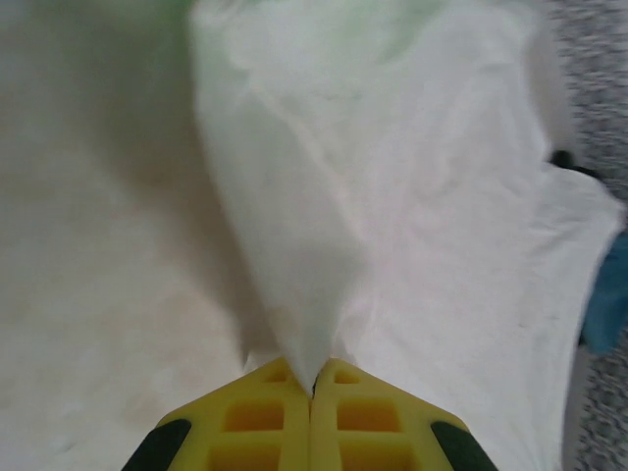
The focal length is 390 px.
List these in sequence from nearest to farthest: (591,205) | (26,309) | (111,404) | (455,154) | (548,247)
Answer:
(26,309) → (111,404) → (455,154) → (548,247) → (591,205)

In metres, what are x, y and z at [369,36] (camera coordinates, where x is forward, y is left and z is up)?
(0.295, -0.048, 0.155)

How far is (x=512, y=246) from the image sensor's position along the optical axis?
476mm

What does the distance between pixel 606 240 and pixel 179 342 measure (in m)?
0.712

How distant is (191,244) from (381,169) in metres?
0.173

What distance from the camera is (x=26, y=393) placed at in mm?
150

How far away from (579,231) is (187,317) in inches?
24.50

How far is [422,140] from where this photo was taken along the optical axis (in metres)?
0.348

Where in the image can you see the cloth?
(392, 196)

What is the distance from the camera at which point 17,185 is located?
145 mm

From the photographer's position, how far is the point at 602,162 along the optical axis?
669 millimetres

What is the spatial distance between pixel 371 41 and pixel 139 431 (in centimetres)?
29.9

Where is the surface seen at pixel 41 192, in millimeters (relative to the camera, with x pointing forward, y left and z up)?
(151, 105, 18)

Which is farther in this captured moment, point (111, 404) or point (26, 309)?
point (111, 404)

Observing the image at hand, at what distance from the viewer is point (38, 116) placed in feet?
0.490

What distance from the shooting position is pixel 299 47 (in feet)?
0.814

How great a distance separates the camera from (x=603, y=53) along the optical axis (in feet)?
1.716

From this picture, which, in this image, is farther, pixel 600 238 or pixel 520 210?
pixel 600 238
